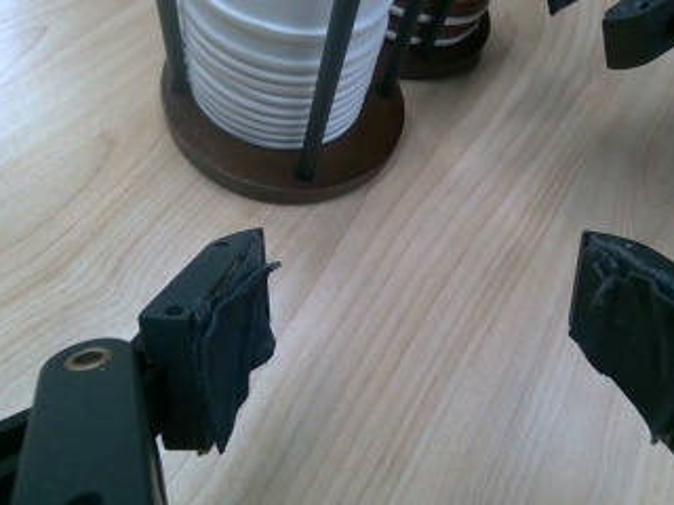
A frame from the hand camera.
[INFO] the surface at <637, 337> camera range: 75 millimetres.
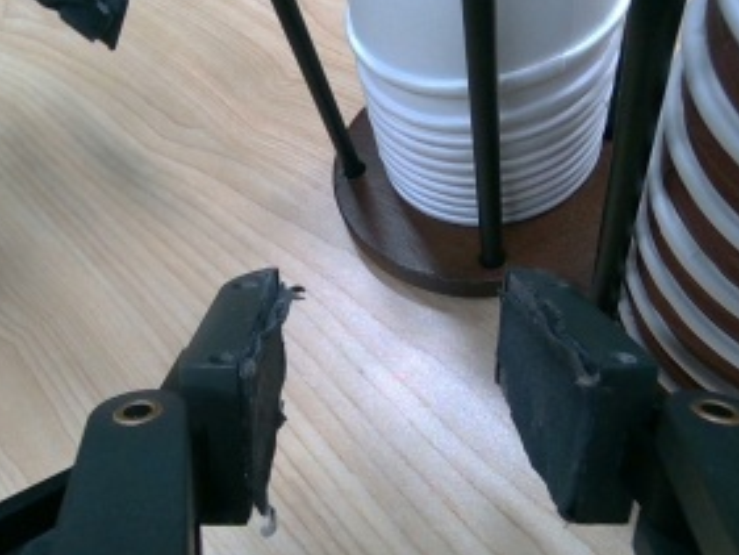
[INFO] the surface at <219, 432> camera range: 71 millimetres.
